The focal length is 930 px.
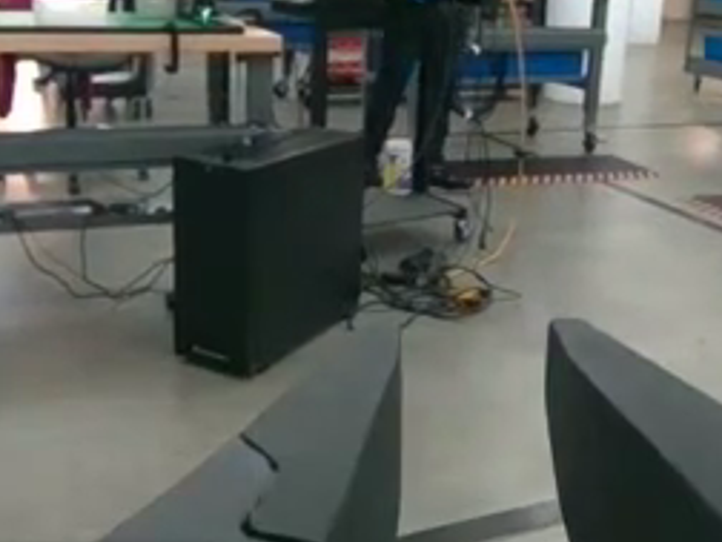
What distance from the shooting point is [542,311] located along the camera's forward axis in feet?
9.441

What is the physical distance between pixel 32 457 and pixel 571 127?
12.096ft

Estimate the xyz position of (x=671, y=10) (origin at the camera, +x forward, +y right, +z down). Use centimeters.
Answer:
(545.3, 188.5, -158.1)

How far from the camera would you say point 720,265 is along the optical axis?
3.305m

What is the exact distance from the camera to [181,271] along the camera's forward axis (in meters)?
2.449

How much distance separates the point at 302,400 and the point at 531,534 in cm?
186.5

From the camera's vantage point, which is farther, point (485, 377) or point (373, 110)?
point (373, 110)

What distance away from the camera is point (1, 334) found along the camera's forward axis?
2.630 m

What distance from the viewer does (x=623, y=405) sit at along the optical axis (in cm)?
8.2

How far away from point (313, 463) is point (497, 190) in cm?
406.6

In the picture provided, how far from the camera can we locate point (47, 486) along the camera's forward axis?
1963 mm

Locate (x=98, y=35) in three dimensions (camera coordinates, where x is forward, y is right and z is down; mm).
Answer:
(2110, -600, -540)

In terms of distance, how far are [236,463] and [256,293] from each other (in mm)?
2306

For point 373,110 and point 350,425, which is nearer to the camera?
point 350,425

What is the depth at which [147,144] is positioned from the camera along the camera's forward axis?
247.7cm

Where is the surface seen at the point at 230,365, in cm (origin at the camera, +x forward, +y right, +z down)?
(243.6, -33.4, 23.9)

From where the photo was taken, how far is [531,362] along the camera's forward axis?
2.557m

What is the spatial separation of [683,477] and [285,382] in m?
2.366

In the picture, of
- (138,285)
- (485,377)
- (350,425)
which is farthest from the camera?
(138,285)

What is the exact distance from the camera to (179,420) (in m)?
2.218

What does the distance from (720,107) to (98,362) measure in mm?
4346

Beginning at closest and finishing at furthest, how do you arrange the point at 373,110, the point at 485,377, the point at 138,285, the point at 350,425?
1. the point at 350,425
2. the point at 485,377
3. the point at 138,285
4. the point at 373,110
